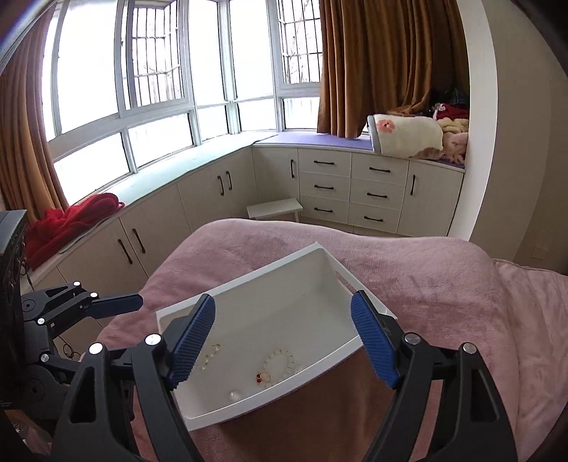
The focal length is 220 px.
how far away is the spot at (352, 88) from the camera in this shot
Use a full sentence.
The camera's distance to the spot at (352, 88) comes out to 1.25 m.

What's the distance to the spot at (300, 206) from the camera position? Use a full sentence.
Measured from the camera, the spot at (300, 206) is 1.42 m away.

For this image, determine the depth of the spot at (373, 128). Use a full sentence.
The spot at (373, 128) appears at a camera distance of 1.05 m.

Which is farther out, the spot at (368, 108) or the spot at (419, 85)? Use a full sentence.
Depth comparison of the spot at (368, 108) and the spot at (419, 85): the farther is the spot at (368, 108).

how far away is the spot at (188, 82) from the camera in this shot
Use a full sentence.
The camera depth at the spot at (188, 82) is 1.38 m.

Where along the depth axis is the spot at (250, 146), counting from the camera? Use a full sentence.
The spot at (250, 146) is at a depth of 1.43 m.

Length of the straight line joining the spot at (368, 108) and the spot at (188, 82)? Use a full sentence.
The 3D distance between the spot at (368, 108) and the spot at (188, 82) comes to 1.49 m.

